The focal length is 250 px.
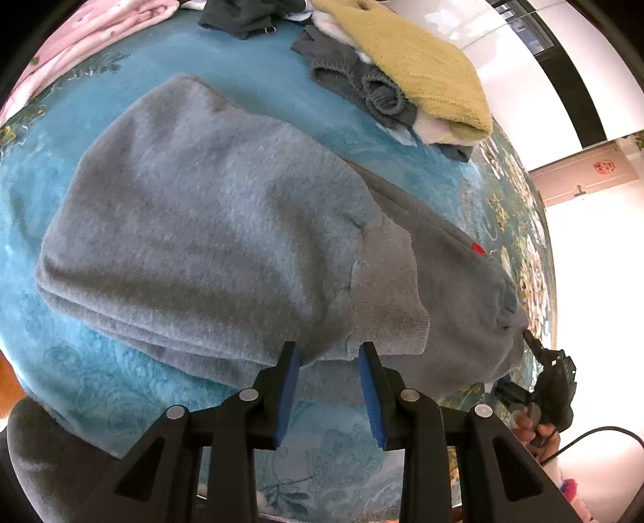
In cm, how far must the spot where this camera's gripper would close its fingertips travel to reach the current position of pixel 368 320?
3.0

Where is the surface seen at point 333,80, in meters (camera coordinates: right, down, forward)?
(0.010, -0.256, 0.240)

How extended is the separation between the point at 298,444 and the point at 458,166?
49.4 centimetres

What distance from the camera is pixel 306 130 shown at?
0.21 meters

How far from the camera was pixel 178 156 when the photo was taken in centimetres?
11.5

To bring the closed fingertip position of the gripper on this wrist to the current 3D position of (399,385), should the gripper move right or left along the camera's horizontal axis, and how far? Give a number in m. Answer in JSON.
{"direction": "right", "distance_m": 0.027}

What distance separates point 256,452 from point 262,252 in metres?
0.14

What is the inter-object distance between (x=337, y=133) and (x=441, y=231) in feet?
0.51

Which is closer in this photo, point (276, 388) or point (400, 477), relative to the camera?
point (276, 388)

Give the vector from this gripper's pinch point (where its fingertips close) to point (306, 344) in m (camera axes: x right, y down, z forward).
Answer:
(-0.011, 0.002, 0.006)

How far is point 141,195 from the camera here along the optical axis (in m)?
0.11

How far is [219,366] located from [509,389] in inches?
16.72

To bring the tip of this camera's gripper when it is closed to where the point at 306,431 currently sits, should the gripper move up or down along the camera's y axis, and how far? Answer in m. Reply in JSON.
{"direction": "down", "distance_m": 0.078}

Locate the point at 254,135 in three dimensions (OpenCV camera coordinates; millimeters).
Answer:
(-45, -90, 130)

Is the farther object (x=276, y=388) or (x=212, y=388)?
(x=212, y=388)

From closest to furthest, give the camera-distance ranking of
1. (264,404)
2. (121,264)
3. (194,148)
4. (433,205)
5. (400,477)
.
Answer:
1. (264,404)
2. (121,264)
3. (194,148)
4. (400,477)
5. (433,205)

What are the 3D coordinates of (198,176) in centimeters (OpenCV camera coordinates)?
(-7.7, -6.2, 12.4)

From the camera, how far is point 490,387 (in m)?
0.30

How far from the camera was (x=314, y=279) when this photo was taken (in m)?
0.14

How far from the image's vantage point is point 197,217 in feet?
0.41

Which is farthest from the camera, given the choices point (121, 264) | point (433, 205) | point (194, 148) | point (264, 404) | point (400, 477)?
point (433, 205)

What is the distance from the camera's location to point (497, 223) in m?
0.44

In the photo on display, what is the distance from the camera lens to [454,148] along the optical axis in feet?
1.10

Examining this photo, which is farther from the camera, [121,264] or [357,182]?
[357,182]

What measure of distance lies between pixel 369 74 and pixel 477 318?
1.044 feet

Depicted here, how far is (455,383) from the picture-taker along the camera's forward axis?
0.715ft
